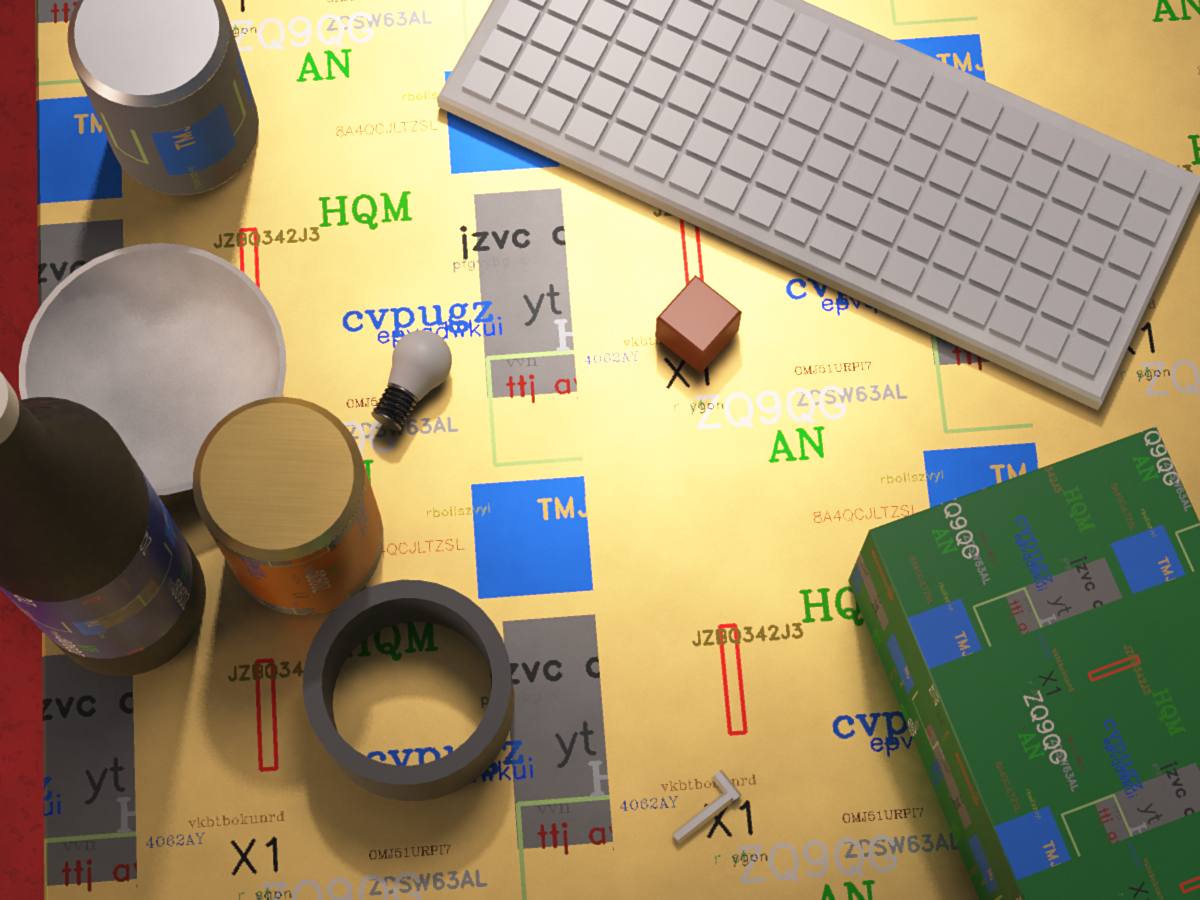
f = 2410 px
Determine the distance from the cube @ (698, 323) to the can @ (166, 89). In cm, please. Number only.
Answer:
26.9
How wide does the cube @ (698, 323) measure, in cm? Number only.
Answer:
3.3
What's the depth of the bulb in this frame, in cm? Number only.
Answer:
114.1
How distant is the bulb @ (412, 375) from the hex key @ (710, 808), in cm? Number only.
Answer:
24.6
